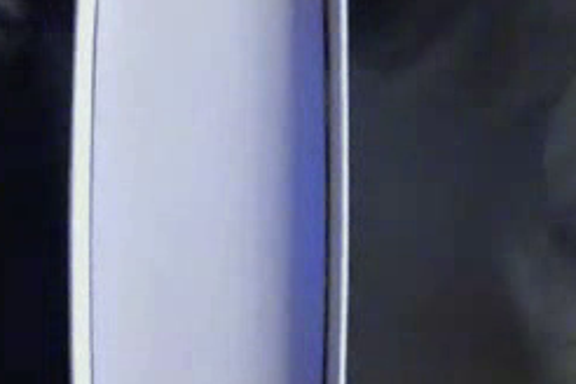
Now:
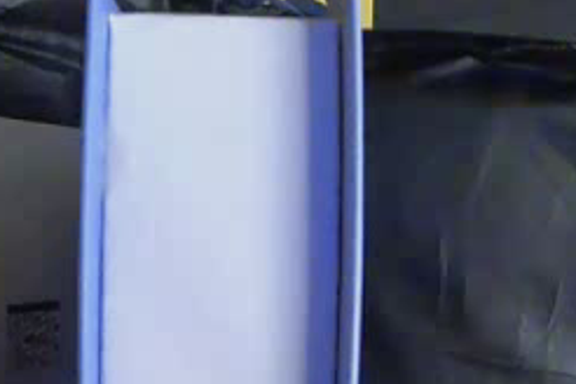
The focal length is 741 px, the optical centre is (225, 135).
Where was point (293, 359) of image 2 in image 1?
moved
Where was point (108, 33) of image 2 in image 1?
moved
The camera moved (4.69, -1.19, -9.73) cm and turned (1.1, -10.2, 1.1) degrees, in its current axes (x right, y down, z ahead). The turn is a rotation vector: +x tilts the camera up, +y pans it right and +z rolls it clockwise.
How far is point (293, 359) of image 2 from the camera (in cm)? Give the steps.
Match in image 1: it moved, so can't triangulate
Depth ≈ 9.8 cm
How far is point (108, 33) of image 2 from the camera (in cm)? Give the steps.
Match in image 1: it moved, so can't triangulate
Depth ≈ 10.2 cm
